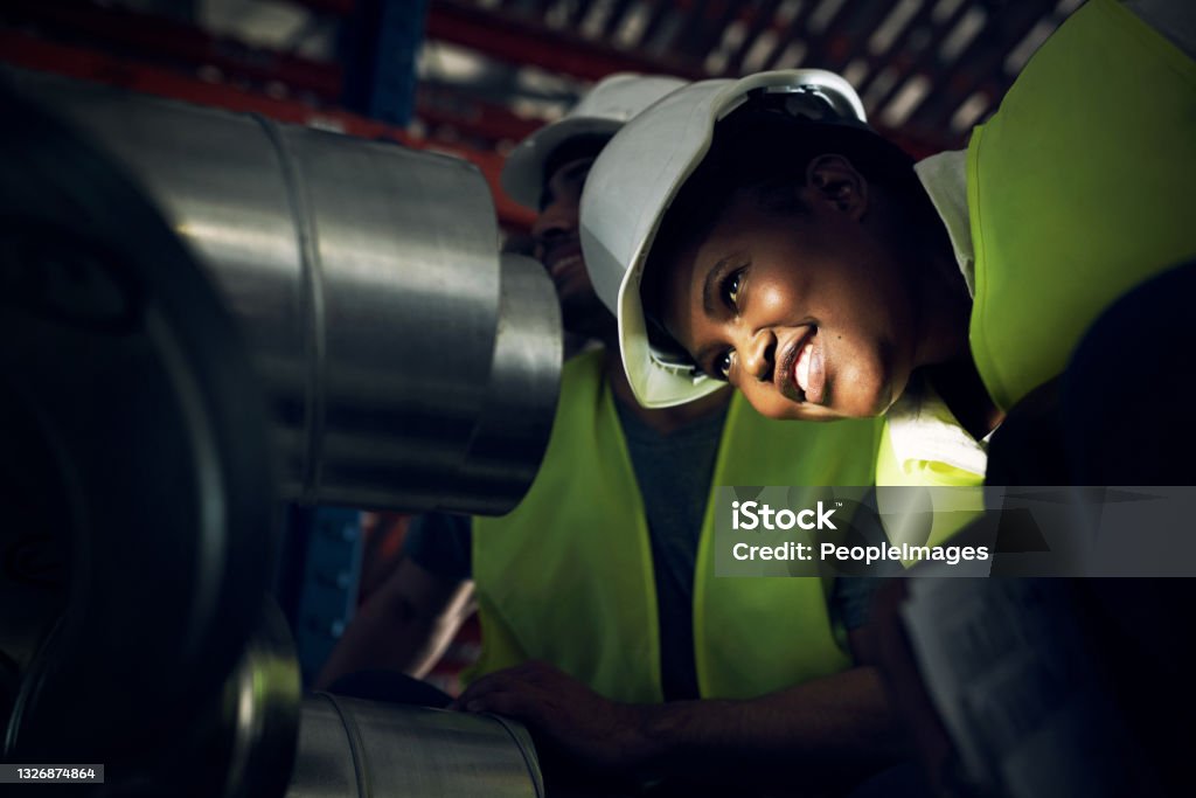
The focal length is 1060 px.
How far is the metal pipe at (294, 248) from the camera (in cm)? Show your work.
Edge pixels: (15, 80), (521, 499)
Actual size ≈ 31.0 cm
Apparent size = √((521 − 15)² + (499 − 80)²) = 657 px
Depth = focal length × actual size ÷ apparent size = 1060 × 31.0 ÷ 657 = 50.0 cm
